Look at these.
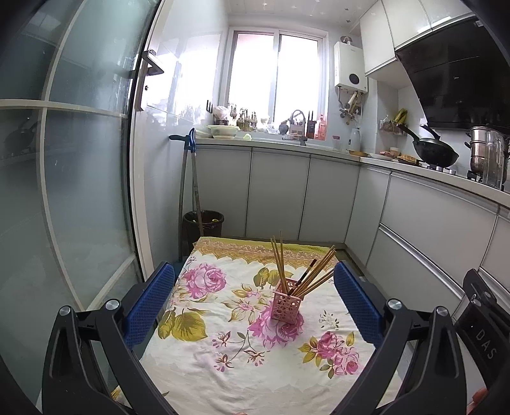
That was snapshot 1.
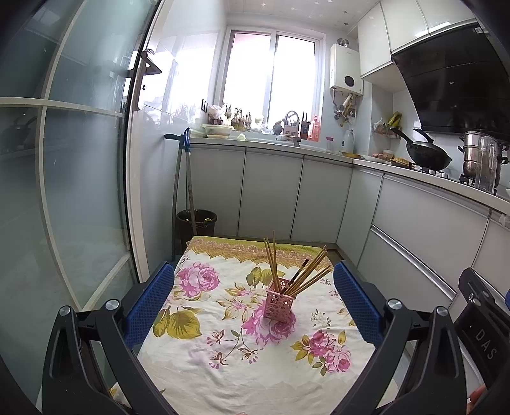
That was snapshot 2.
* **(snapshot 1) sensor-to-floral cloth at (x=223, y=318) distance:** 453 millimeters
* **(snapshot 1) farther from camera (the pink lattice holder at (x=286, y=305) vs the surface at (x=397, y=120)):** The surface at (x=397, y=120)
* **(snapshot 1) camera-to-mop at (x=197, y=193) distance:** 927 millimeters
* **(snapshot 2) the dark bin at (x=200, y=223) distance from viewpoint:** 1102 millimeters
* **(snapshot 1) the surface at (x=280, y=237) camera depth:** 1484 millimeters
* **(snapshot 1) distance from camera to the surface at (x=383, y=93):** 1306 millimeters
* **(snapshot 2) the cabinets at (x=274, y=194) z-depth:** 1372 millimeters
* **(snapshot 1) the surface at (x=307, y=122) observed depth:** 1722 millimeters
